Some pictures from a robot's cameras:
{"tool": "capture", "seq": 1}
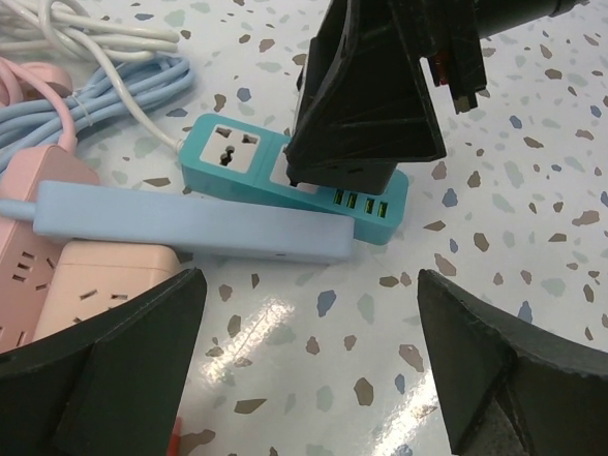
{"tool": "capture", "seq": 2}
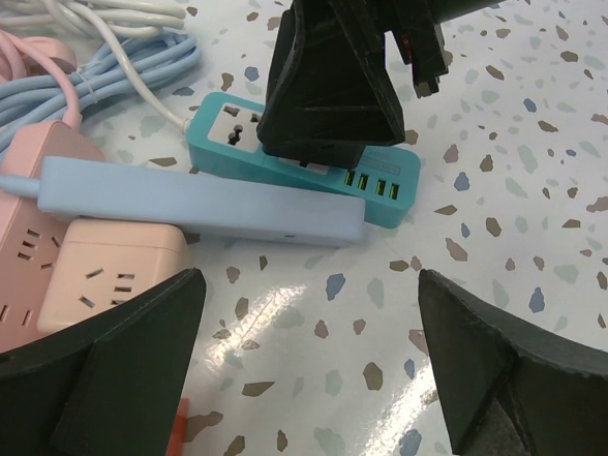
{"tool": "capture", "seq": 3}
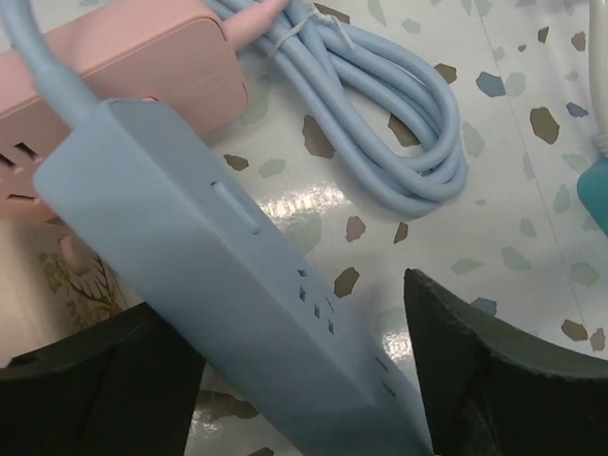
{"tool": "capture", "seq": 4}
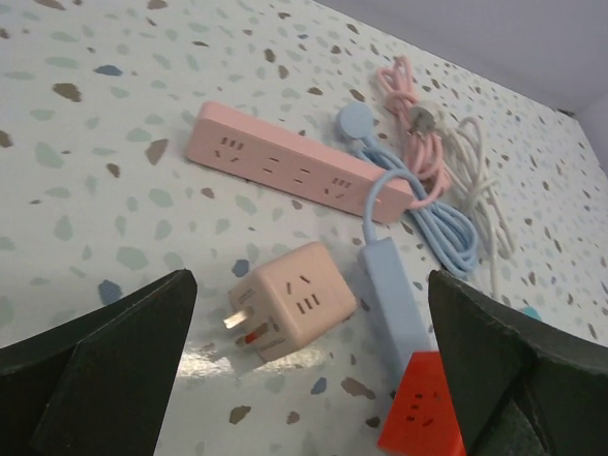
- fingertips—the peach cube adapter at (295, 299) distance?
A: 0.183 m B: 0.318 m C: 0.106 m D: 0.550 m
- C
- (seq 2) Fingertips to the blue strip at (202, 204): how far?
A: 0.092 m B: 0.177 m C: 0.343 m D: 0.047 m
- A
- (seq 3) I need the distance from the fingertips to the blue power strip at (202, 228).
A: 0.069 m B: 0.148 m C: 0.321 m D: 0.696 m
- A
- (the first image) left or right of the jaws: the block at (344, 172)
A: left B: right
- B
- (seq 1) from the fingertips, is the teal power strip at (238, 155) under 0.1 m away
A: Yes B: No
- B
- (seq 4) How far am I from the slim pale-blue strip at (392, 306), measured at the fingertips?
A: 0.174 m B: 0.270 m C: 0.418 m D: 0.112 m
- A
